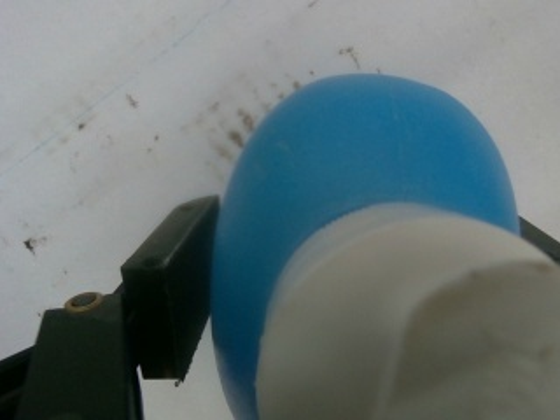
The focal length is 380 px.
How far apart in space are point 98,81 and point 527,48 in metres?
0.240

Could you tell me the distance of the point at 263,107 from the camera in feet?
0.702

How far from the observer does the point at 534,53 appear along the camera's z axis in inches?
8.12

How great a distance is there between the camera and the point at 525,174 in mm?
217

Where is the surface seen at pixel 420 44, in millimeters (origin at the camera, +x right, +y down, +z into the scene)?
(79, -92, 207)

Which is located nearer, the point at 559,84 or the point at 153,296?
the point at 153,296

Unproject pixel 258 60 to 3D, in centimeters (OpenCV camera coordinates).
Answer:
(-1.2, -8.2, 21.0)

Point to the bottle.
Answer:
(368, 228)

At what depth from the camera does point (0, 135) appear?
21.8cm

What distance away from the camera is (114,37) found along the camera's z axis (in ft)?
0.687

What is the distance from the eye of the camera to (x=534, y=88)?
209 millimetres

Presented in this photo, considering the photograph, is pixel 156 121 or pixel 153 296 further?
pixel 156 121

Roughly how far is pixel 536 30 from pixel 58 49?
0.264 m

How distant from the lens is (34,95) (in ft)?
0.704

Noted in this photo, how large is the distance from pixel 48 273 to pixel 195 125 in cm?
12.4

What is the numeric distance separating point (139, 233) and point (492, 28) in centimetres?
23.2

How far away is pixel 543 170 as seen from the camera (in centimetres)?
21.6

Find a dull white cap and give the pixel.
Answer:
[455,315]
